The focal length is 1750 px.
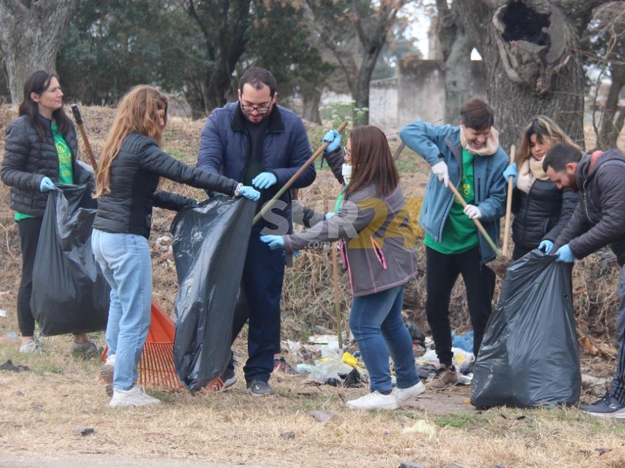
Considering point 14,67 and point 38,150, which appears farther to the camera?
point 14,67

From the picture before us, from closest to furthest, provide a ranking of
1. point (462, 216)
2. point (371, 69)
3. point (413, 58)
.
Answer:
point (462, 216), point (371, 69), point (413, 58)

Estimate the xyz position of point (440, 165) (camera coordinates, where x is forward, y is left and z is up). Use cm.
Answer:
(1024, -75, 40)

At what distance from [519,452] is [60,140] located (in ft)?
15.1

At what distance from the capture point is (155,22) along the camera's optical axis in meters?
37.1

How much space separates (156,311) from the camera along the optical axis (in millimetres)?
9878

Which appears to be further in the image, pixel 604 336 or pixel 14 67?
pixel 14 67

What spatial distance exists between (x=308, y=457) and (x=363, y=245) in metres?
1.60

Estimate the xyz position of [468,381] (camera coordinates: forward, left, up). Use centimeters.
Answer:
(1123, -100, -95)

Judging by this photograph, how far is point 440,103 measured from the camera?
54.7 meters

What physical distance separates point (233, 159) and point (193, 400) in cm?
131

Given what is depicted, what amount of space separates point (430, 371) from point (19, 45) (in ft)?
52.5

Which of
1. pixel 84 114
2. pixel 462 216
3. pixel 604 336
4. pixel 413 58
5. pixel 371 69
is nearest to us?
pixel 462 216

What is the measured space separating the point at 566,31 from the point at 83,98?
20850 mm

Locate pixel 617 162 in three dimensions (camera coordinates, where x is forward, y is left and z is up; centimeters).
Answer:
(907, -158, 37)

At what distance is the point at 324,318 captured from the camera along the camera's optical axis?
47.7 feet

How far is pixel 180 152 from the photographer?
20.4 meters

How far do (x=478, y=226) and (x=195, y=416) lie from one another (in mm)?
2295

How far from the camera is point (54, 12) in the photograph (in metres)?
26.6

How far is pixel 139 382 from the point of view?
32.7ft

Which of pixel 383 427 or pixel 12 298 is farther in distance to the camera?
pixel 12 298

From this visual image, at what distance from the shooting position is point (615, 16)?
1104 inches

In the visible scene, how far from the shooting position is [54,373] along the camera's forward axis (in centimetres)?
1081
